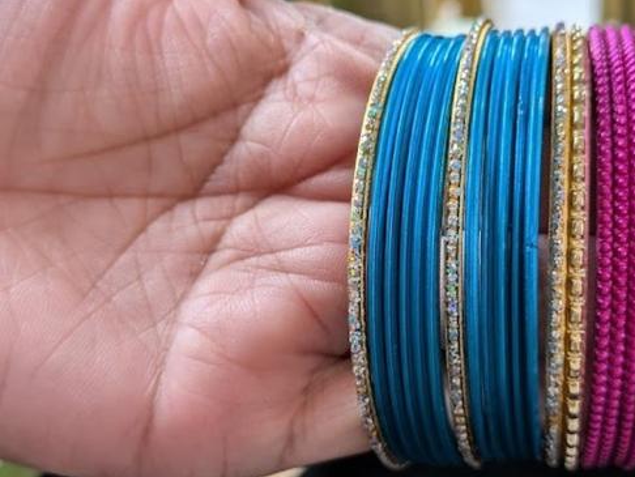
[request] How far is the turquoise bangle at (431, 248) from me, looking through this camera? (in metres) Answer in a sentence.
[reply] Relative to the camera, the turquoise bangle at (431, 248) sits at a depth of 0.235 metres.
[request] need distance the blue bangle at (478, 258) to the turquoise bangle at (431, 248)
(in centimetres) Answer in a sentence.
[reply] Measured in 3D, the distance from the blue bangle at (478, 258) to the turquoise bangle at (431, 248) is 0.8 centimetres.
